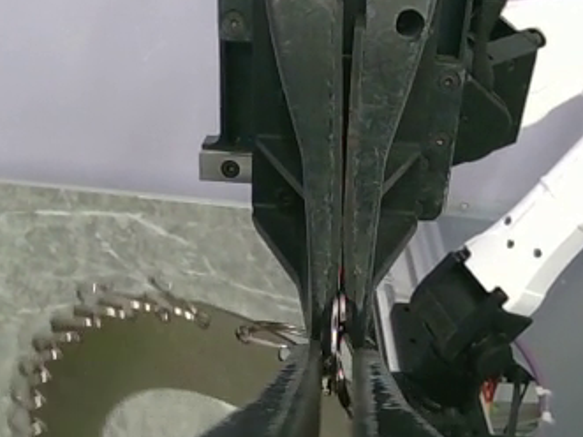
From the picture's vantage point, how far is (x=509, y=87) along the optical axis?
1.079ft

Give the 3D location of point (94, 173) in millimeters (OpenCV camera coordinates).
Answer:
(-217, -48, 800)

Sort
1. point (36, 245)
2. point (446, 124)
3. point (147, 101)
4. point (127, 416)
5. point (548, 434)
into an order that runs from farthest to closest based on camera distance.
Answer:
point (147, 101)
point (36, 245)
point (548, 434)
point (127, 416)
point (446, 124)

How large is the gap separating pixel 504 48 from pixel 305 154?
7.72 inches

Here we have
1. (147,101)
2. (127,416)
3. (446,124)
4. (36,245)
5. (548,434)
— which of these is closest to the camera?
(446,124)

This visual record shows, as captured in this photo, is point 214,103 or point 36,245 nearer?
point 36,245

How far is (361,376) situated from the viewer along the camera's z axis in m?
0.120

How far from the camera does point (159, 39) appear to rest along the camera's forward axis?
2.300ft

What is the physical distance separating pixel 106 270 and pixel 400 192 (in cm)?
51.8

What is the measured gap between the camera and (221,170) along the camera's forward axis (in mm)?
226

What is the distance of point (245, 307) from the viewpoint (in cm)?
66.6

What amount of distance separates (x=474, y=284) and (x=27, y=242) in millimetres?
428

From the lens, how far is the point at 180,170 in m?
0.800

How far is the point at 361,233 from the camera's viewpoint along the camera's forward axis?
0.505 feet

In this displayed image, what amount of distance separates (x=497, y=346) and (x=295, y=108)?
1.337 ft

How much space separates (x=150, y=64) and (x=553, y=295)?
491 mm

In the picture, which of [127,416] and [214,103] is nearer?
[127,416]

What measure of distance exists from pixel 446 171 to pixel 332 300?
0.083m

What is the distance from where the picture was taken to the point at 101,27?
0.692 meters

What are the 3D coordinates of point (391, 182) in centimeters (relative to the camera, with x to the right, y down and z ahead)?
(2.8, -1.0, 18.9)

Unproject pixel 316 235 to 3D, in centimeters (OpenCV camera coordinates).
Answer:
(0.6, 0.4, 15.4)

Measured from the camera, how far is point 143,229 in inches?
28.55
